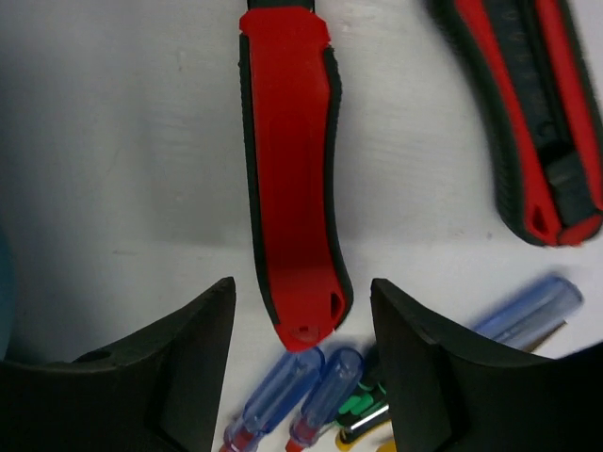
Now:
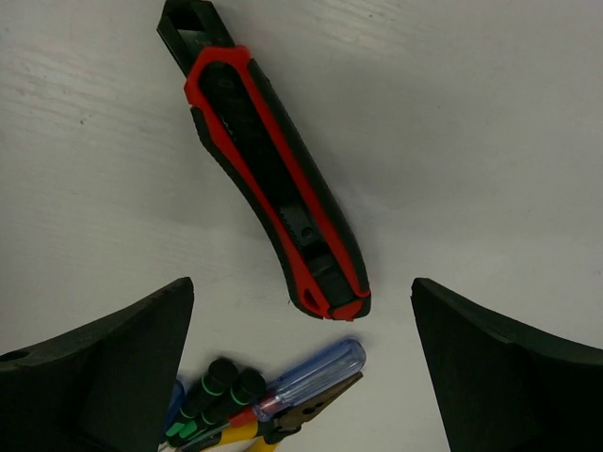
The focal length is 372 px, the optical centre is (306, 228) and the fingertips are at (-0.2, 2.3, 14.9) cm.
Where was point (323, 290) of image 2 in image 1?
[558, 205]
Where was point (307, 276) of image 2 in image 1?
[541, 188]
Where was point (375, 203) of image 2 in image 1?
out of view
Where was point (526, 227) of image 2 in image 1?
out of view
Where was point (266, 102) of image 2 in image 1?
out of view
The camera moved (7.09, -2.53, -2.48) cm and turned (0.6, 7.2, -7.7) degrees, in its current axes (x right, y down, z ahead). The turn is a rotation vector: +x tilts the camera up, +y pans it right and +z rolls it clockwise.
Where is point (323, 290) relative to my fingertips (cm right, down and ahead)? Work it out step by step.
Match in image 1: (558, 205)
Lens distortion: small
Corrected for the turn = (558, 205) rotated by (-0.6, -7.2, 7.7) degrees = (495, 239)
Disparity in x = 495 - 323 = 172 px
Pixels from centre = 495 - 306 = 189 px
Depth = (focal length * move right - pixels from centre * move ahead) / disparity = (372 * 7.09 - 189 * (-2.48)) / 172 = (2637.48 - (-468.72)) / 172 = 3106.2 / 172 = 18.1 cm
Right of the camera = (x - centre x) * depth / focal length = (323 - 306) * 18.1 / 372 = 0.8 cm
Down from the camera = (y - centre y) * depth / focal length = (290 - 228) * 18.1 / 372 = 3.0 cm
Offset = (right, down, depth) - fingertips = (0.8, 3.0, 18.1) - (-0.2, 2.3, 14.9) = (1.0, 0.7, 3.2) cm
Between the fingers? no
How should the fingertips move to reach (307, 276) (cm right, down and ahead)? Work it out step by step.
Match in image 1: (541, 188)
Lens distortion: small
Corrected for the turn = (541, 188) rotated by (-0.6, -7.2, 7.7) degrees = (483, 221)
Disparity in x = 483 - 307 = 176 px
Pixels from centre = 483 - 306 = 177 px
Depth = (focal length * move right - pixels from centre * move ahead) / disparity = (372 * 7.09 - 177 * (-2.48)) / 176 = (2637.48 - (-438.96)) / 176 = 3076.44 / 176 = 17.5 cm
Right of the camera = (x - centre x) * depth / focal length = (307 - 306) * 17.5 / 372 = 0.0 cm
Down from the camera = (y - centre y) * depth / focal length = (276 - 228) * 17.5 / 372 = 2.3 cm
Offset = (right, down, depth) - fingertips = (0.0, 2.3, 17.5) - (-0.2, 2.3, 14.9) = (0.2, 0.0, 2.6) cm
Between the fingers? no
